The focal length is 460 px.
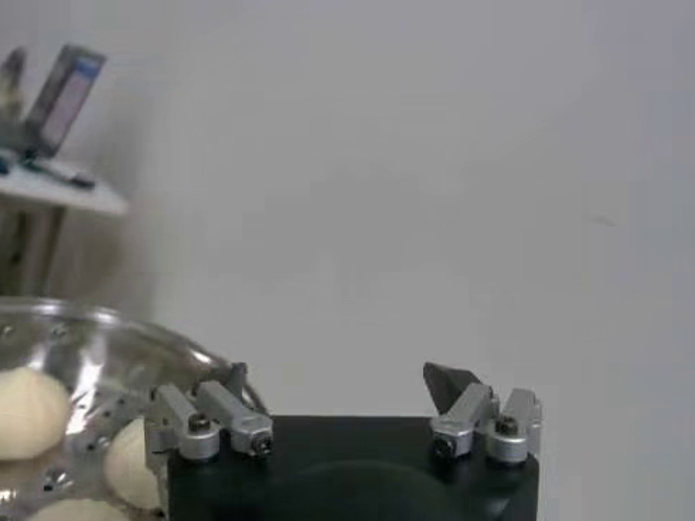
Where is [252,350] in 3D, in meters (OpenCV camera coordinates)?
(-0.144, 0.135, 0.690)

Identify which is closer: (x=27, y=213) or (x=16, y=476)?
(x=16, y=476)

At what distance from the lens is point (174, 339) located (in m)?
0.432

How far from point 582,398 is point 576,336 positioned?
5.0 centimetres

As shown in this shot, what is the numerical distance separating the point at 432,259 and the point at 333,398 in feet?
0.698

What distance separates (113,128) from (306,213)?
35.36 inches

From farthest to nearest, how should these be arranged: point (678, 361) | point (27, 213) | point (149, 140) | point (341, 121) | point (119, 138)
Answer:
point (27, 213) → point (119, 138) → point (149, 140) → point (341, 121) → point (678, 361)

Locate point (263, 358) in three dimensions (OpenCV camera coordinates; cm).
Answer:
(-12.3, 14.3, 66.9)

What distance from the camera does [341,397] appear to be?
55.9cm

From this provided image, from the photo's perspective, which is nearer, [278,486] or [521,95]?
[278,486]

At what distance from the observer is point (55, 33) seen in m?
1.428

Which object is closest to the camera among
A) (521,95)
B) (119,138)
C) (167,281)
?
(521,95)

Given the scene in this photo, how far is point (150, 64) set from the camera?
44.22 inches

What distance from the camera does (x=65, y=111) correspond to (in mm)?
989

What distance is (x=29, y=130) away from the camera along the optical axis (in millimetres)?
1008

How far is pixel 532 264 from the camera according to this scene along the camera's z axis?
430 millimetres

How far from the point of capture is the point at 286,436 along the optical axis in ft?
0.505

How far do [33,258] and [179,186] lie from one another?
1.184 m

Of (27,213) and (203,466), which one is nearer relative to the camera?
(203,466)

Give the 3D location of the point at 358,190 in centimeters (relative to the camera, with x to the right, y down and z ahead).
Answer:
(1.3, -8.8, 58.8)

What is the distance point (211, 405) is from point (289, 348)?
479 millimetres

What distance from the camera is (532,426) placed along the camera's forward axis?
158 mm

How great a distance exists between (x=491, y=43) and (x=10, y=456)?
0.561 metres
